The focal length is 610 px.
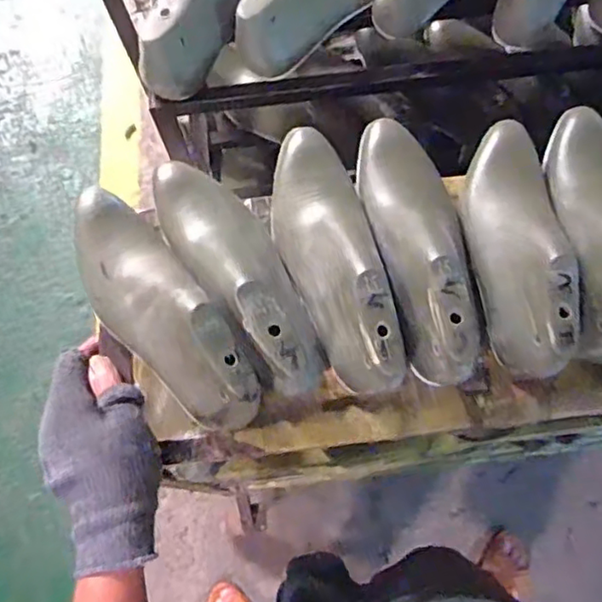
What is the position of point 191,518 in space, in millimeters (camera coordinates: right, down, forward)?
(-260, 515, 1438)

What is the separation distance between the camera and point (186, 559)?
1.418 meters

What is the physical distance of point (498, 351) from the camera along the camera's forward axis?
0.501 m

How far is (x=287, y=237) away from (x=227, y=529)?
1.021 meters

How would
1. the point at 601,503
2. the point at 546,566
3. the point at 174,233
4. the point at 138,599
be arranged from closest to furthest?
the point at 138,599 < the point at 174,233 < the point at 546,566 < the point at 601,503

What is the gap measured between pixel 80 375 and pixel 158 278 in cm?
10.1

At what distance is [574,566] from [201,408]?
4.030 feet

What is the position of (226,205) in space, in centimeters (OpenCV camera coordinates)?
(-6.6, -8.5, 54.6)

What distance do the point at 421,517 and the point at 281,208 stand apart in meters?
1.093

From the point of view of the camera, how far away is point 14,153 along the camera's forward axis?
1787mm

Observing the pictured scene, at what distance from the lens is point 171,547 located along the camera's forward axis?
1.419 m

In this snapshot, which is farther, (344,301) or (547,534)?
(547,534)

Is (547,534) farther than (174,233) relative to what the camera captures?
Yes

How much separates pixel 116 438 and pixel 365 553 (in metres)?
1.133

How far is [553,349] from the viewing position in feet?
1.466

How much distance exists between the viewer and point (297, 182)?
0.531m

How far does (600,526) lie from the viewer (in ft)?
4.960

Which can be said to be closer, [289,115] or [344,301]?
[344,301]

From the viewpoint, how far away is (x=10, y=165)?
5.806ft

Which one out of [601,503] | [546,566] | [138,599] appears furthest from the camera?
[601,503]

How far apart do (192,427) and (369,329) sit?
0.560ft

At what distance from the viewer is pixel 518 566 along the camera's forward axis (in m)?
1.341

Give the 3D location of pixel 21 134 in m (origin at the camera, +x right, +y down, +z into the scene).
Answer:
(-0.823, -0.492, 1.808)
